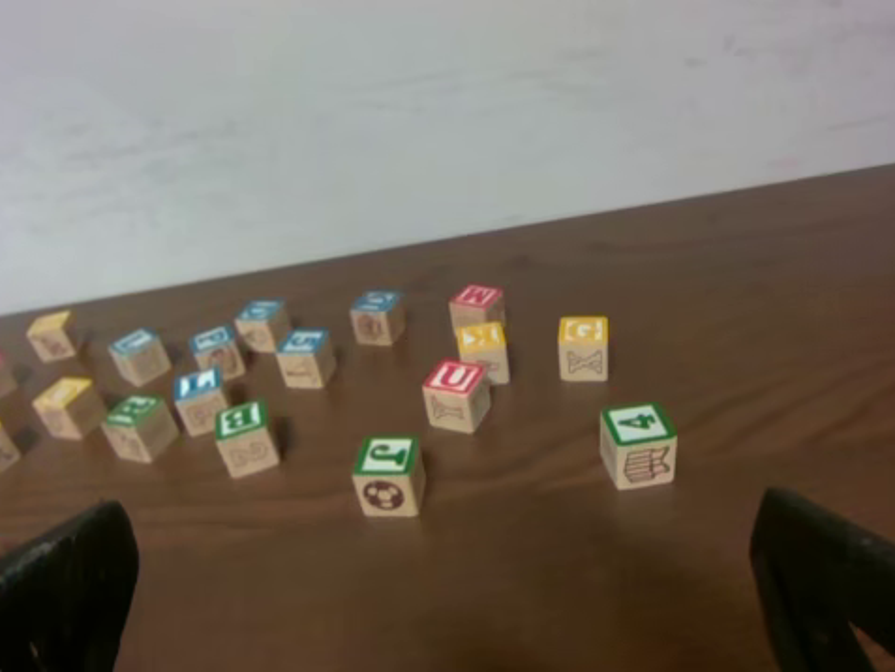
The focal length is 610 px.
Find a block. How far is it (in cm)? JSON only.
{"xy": [638, 438], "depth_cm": 30.2}
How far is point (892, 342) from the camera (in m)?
0.382
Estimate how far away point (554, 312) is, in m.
0.473
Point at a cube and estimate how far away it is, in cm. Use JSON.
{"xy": [242, 421], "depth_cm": 36.2}
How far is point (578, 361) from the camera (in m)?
0.387
